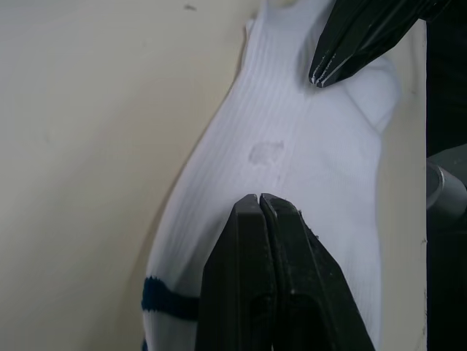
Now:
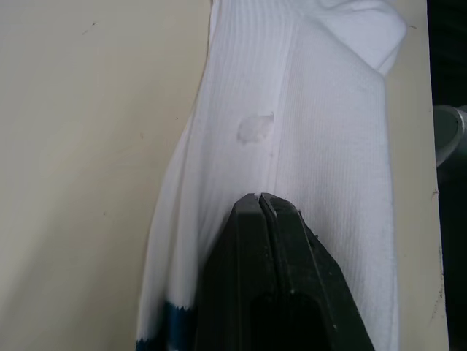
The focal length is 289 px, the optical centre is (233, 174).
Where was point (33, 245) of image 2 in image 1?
[72, 261]
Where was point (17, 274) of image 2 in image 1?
[56, 287]
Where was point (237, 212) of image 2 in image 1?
on the gripper
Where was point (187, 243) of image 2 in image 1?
hidden
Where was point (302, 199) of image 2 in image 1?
hidden
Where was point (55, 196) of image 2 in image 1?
[94, 217]
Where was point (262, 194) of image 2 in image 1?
on the gripper
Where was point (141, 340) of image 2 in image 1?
on the gripper
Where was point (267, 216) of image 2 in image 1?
on the gripper
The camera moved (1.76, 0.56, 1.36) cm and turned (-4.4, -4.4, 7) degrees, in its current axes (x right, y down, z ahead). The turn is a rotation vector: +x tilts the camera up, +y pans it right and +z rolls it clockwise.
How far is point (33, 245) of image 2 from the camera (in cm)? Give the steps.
Same point in image 1: (72, 261)
Lens distortion: small
With the camera's turn undone = (72, 261) rotated by (4.4, 4.4, -7) degrees = (113, 251)
Disparity in x = 113 - 33 = 80 px
Pixels from centre = 113 - 233 = -120 px
Depth = (focal length × move right - pixels from centre × move ahead) / disparity = (289 × 1.76 - (-120) × 1.36) / 80 = (508.64 - (-163.2)) / 80 = 671.84 / 80 = 8.4 cm
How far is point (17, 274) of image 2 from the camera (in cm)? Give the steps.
Same point in image 1: (56, 287)
Lens distortion: small
With the camera's turn undone = (56, 287) rotated by (4.4, 4.4, -7) degrees = (102, 276)
Disparity in x = 102 - 17 = 85 px
Pixels from centre = 102 - 233 = -131 px
Depth = (focal length × move right - pixels from centre × move ahead) / disparity = (289 × 1.76 - (-131) × 1.36) / 85 = (508.64 - (-178.16)) / 85 = 686.8 / 85 = 8.1 cm
